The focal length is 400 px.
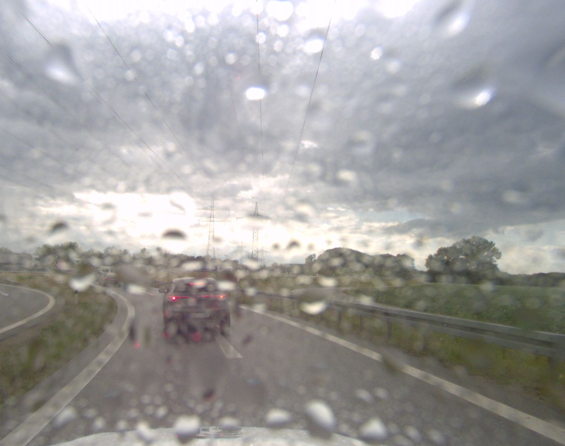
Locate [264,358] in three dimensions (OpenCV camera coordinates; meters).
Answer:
(-0.34, 2.50, 7.21)

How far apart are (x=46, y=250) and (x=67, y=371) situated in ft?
99.0

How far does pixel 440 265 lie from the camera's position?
778 centimetres

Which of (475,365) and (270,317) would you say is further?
(270,317)

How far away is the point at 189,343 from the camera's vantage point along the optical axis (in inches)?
353

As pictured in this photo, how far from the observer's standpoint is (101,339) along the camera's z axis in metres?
8.88

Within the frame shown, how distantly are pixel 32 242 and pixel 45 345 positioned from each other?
2754cm

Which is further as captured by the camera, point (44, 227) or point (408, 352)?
point (44, 227)

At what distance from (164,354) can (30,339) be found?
319cm

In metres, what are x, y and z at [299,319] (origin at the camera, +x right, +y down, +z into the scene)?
(0.52, 3.12, 13.00)

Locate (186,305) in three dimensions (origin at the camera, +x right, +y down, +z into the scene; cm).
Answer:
(-233, 196, 919)

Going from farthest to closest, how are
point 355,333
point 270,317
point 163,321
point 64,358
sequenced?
1. point 270,317
2. point 355,333
3. point 163,321
4. point 64,358

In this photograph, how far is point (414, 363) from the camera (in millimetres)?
6752

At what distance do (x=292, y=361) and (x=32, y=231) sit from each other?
31.5m

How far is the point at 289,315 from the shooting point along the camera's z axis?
14.8 meters

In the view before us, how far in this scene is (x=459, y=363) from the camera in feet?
22.6

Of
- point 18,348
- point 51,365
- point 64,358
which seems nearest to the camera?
point 51,365

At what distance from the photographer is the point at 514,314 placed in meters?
22.9

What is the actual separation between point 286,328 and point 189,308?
10.2 ft

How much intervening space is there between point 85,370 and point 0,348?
10.1 ft

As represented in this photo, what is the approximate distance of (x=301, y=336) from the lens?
9.54 meters

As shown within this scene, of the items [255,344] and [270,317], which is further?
[270,317]

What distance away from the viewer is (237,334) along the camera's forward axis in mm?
9376
